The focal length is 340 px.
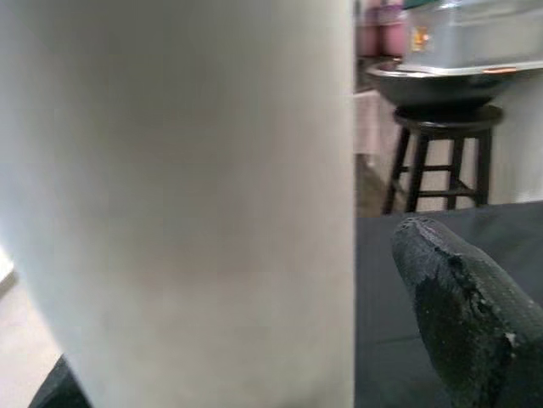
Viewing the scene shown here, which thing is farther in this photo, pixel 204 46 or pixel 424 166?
pixel 424 166

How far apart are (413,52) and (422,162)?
0.843ft

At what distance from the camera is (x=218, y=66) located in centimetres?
4.3

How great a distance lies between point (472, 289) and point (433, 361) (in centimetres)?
2.1

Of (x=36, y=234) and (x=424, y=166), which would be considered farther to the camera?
(x=424, y=166)

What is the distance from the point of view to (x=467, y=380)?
0.063 m

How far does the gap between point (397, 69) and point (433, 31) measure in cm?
10.7

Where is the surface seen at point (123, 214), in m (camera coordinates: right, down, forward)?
(-0.022, 0.002, 0.050)

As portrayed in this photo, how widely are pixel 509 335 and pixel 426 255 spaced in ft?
0.077

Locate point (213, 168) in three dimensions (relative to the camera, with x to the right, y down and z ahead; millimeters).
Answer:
(-8, -5, 49)

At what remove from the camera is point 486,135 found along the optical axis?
0.785 m

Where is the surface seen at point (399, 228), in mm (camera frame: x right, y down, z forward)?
(35, 8, 95)

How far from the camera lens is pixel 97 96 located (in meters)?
0.042

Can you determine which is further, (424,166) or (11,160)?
(424,166)

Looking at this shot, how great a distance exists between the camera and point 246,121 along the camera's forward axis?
47 millimetres

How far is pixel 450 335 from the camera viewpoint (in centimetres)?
6.8

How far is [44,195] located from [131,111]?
0.062ft

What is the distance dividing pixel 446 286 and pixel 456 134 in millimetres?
851

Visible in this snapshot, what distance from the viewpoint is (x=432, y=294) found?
0.073 m

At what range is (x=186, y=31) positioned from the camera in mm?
41

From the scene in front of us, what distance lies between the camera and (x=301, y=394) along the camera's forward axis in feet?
0.220
